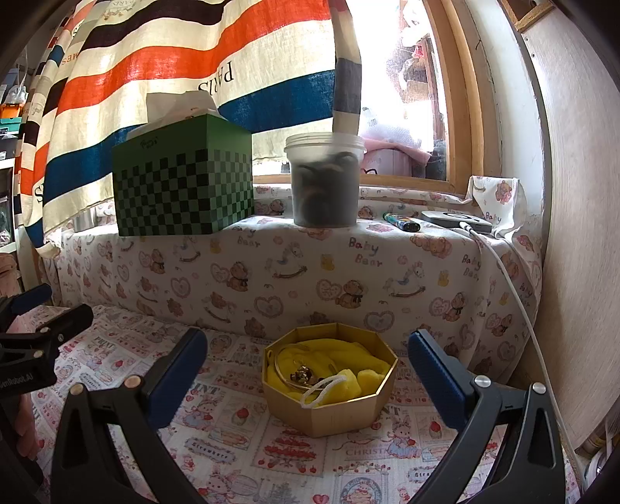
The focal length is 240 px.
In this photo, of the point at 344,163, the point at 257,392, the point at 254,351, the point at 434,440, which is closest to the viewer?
the point at 434,440

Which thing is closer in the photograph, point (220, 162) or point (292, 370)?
point (292, 370)

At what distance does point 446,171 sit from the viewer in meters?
0.357

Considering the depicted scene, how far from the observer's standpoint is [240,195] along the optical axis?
30.2 cm

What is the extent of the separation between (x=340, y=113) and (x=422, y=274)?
0.197 metres

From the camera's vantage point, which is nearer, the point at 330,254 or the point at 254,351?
the point at 330,254

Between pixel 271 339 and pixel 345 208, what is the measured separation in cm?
18.7

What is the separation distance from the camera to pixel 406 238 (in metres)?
0.229

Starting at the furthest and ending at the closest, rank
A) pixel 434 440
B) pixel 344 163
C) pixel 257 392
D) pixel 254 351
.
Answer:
pixel 254 351 → pixel 344 163 → pixel 257 392 → pixel 434 440

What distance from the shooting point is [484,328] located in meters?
0.242

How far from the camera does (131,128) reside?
0.242 meters

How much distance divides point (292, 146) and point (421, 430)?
12.09 inches

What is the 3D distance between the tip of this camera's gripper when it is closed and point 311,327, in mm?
133

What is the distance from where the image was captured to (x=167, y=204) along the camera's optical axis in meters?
0.234

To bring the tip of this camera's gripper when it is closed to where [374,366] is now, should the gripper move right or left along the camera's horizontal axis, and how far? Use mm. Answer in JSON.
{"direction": "right", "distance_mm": 61}

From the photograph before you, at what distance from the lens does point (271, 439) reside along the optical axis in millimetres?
152

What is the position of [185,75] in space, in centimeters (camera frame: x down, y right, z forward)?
(-32.5, -21.4, 27.7)

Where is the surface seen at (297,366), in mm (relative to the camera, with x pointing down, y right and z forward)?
(103, -11, 218)

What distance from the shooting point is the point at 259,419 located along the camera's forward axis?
17.2 cm

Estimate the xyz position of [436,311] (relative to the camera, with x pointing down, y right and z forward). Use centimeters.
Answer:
(5.8, 14.9, 24.4)

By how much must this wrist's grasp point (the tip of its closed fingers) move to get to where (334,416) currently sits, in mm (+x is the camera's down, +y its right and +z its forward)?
(78, 19, 20)

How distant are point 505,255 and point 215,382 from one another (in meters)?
0.355

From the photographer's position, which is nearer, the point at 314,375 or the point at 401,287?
the point at 314,375

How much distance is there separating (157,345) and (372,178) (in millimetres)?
412

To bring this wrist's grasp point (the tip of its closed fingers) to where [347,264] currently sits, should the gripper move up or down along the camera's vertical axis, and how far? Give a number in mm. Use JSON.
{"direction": "up", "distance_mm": 33}

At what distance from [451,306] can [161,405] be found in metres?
0.285

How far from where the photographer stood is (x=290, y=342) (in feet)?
0.812
